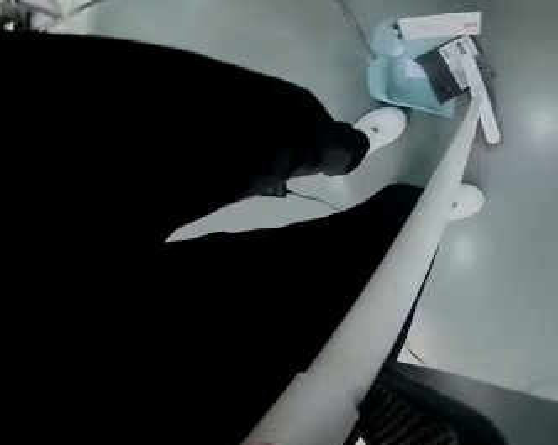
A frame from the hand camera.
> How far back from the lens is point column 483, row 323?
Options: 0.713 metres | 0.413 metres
0.713 metres
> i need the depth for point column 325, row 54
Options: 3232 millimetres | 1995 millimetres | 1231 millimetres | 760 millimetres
760 millimetres
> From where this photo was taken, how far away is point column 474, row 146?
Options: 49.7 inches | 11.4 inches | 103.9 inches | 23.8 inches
23.8 inches
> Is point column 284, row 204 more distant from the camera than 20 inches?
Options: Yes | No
Yes
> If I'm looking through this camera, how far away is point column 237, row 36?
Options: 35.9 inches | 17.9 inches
35.9 inches
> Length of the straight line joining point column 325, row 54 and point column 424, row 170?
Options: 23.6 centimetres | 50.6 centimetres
50.6 centimetres
